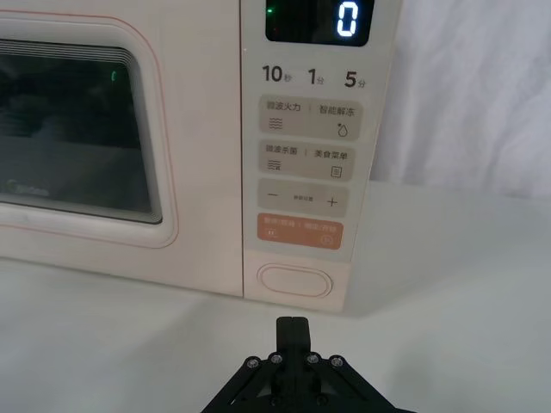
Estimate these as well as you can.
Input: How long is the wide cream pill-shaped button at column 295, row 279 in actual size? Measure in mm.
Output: 57mm
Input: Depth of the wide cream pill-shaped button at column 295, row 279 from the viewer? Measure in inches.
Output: 10.1in
